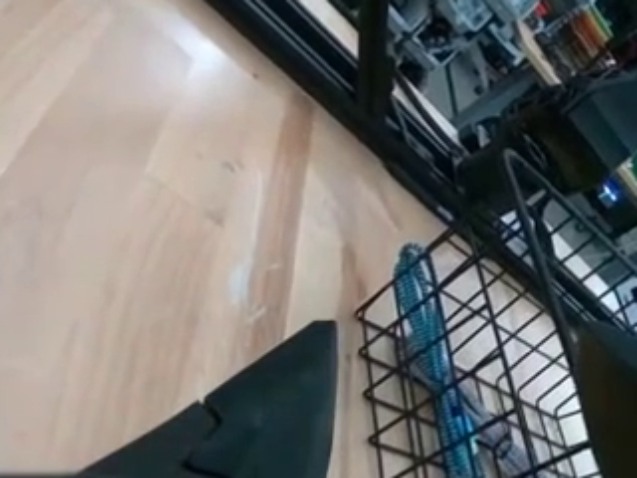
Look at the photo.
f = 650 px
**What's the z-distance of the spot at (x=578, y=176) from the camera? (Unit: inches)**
19.5

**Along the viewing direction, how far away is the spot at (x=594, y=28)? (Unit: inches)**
95.3

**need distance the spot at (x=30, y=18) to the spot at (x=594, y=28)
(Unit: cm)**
253.7

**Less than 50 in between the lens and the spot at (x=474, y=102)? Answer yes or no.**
No.

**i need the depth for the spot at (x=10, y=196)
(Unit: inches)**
9.9

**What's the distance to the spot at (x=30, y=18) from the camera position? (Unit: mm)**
310

